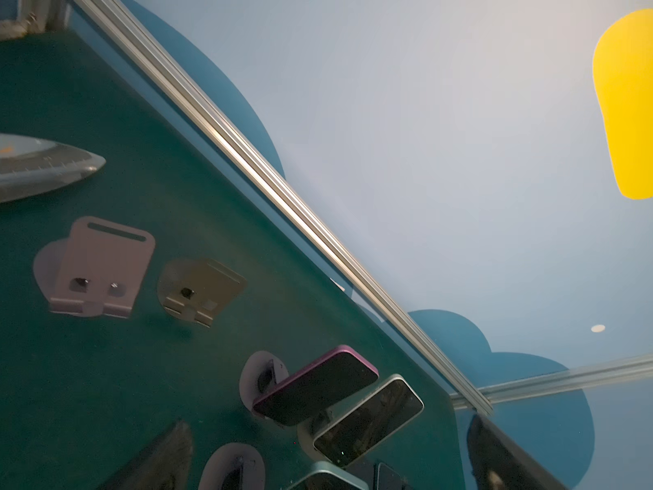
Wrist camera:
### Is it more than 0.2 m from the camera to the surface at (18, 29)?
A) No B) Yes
B

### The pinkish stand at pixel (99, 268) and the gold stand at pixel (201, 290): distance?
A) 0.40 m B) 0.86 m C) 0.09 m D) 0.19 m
C

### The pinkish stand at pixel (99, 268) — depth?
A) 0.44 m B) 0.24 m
B

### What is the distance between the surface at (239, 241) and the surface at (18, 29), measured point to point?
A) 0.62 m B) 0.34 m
B

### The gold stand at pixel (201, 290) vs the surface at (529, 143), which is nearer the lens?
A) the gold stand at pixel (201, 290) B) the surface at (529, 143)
A

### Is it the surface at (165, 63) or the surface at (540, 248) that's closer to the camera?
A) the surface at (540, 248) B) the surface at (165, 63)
B

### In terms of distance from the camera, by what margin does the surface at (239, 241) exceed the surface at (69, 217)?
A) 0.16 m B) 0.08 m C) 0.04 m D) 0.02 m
A

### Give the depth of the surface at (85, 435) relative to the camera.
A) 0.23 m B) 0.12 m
A

